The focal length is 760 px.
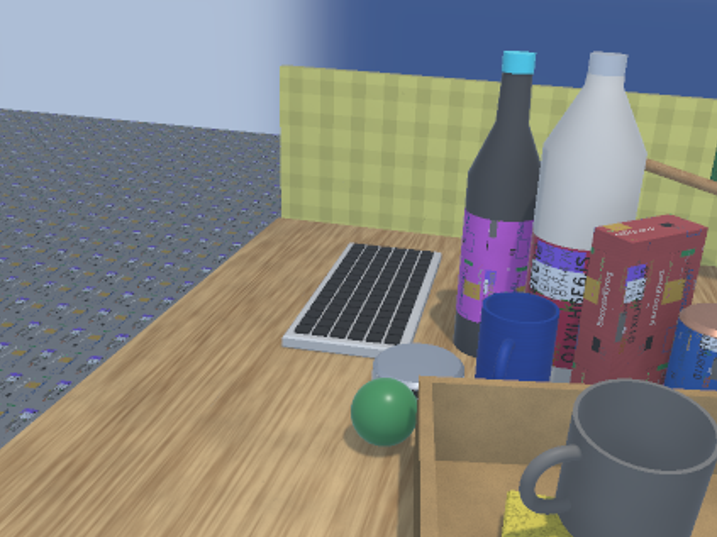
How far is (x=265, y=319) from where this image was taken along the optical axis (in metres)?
0.85

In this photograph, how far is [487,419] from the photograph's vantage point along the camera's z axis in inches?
23.24

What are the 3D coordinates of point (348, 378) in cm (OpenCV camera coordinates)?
(-0.9, 10.7, 73.4)

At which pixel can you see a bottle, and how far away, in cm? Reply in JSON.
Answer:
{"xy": [499, 204], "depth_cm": 71.6}

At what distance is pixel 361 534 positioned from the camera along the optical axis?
0.53 m

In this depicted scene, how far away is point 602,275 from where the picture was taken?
599mm

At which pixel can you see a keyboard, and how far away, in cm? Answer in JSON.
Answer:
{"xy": [366, 302], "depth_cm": 86.3}

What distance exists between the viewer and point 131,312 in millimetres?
2645

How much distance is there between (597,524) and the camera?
0.46m

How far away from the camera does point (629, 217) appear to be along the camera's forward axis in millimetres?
637

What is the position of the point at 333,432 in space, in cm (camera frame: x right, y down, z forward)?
(-2.1, 14.1, 64.7)

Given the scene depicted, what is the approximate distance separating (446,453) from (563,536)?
0.14 m

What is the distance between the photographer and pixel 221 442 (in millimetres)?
630

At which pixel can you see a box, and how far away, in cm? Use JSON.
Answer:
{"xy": [636, 297], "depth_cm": 59.2}

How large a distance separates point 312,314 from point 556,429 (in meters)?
0.33
